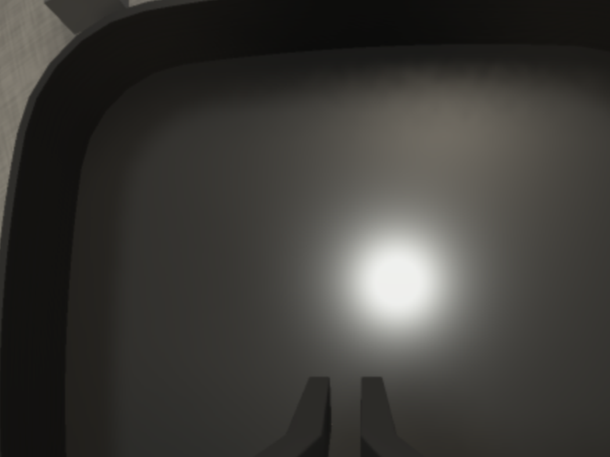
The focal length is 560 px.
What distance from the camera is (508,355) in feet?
0.54

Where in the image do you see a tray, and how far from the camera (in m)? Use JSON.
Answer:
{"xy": [412, 247], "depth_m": 0.180}

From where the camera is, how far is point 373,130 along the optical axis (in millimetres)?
193

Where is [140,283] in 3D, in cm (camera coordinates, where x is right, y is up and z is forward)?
(-5.9, -1.9, 19.6)

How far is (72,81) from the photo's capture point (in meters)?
0.19

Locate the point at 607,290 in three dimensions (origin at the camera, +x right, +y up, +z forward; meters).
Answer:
(0.099, -0.020, 0.164)

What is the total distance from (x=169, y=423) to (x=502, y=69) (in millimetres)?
172

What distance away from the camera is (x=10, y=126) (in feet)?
0.76

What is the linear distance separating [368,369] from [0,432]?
4.78 inches

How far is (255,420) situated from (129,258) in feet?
0.24

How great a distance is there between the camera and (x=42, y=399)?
17.7 centimetres

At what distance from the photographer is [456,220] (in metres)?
0.18

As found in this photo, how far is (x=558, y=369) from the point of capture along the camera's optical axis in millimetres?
161

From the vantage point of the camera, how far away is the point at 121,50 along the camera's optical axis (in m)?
0.20
